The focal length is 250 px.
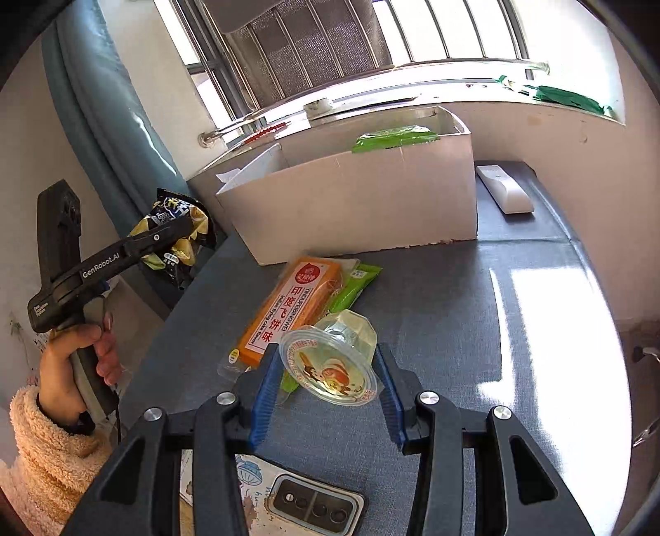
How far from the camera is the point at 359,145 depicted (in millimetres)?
202

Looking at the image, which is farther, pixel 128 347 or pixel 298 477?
pixel 128 347

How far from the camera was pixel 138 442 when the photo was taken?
4.9cm

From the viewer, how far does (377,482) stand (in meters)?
0.126

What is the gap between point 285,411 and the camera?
0.187 meters

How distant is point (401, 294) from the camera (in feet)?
0.756

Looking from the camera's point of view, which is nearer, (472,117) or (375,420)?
(375,420)

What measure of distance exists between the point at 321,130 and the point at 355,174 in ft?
0.709

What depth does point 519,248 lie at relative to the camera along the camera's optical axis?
210 mm

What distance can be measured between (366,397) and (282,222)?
228 mm

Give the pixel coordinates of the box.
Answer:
(371,198)

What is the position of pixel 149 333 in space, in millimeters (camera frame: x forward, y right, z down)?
(850, -717, 199)

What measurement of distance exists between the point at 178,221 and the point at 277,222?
12.0 cm

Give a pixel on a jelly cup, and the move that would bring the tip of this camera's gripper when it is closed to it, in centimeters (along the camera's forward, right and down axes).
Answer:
[330,363], offset (-3.1, 0.1, -0.5)

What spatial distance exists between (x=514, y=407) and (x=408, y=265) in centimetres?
17.2

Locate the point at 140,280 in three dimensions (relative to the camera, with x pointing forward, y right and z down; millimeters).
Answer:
(808, -722, -18)

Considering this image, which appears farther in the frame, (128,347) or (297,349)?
(128,347)

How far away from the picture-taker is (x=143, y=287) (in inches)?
32.32

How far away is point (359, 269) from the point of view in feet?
0.827
